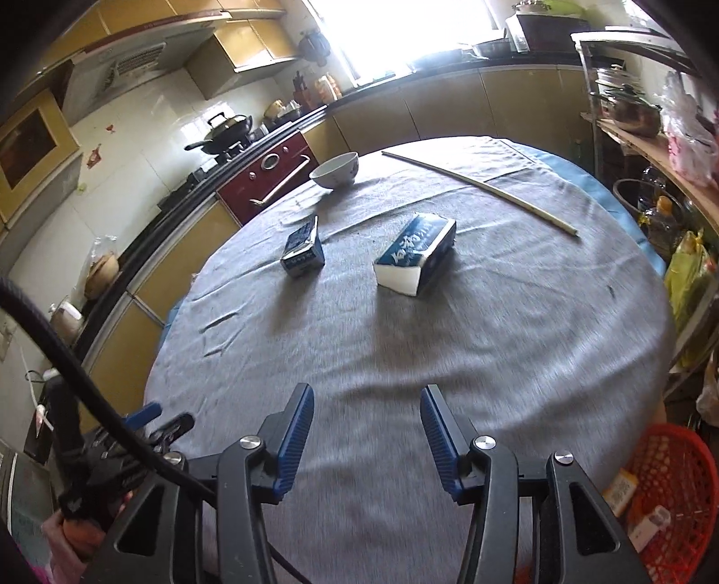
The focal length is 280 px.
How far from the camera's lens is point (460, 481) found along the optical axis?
0.201ft

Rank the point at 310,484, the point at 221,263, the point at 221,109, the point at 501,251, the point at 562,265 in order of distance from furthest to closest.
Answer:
the point at 221,109
the point at 221,263
the point at 501,251
the point at 562,265
the point at 310,484

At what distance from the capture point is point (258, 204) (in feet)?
2.99

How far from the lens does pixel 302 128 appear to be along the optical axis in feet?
3.83

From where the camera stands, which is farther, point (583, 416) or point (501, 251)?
point (501, 251)

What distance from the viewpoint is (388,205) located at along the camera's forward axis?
43.6 centimetres

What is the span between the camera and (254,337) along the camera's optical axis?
0.35 m

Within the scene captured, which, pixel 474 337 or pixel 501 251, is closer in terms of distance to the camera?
pixel 474 337

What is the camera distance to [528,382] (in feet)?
0.54

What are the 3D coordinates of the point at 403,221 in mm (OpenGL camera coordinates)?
(62, 101, -382)

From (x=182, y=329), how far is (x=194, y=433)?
282mm

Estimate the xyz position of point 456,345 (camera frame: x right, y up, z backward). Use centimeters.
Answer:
(8.0, -4.4, -21.6)

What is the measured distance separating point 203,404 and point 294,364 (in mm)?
155

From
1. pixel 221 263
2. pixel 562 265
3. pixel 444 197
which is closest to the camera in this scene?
pixel 562 265

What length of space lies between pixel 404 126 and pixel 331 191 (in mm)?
1024

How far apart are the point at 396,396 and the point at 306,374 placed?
3.92 inches

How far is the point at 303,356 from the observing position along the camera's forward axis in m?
0.28

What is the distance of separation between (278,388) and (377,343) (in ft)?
0.38

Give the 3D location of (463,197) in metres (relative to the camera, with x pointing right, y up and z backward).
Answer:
(0.149, 0.139, -0.365)

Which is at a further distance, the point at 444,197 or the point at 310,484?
the point at 444,197

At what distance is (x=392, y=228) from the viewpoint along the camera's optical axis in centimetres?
38.1

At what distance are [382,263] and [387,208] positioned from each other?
194 mm

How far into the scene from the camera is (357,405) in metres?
0.22
